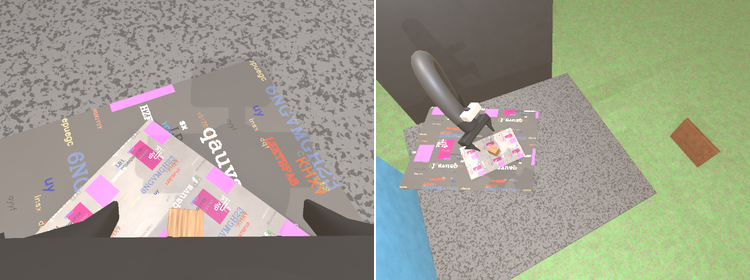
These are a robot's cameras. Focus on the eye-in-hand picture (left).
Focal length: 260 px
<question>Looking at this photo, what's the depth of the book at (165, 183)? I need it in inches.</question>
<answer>about 10.6 inches</answer>
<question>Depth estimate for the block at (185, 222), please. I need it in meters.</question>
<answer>about 0.221 meters</answer>
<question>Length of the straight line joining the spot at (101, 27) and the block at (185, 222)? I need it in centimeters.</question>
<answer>about 30.8 centimeters</answer>
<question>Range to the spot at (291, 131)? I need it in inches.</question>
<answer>about 12.0 inches</answer>
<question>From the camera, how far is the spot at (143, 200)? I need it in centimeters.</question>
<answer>about 26.0 centimeters</answer>
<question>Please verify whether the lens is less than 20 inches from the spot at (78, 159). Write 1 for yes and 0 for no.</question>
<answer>1</answer>
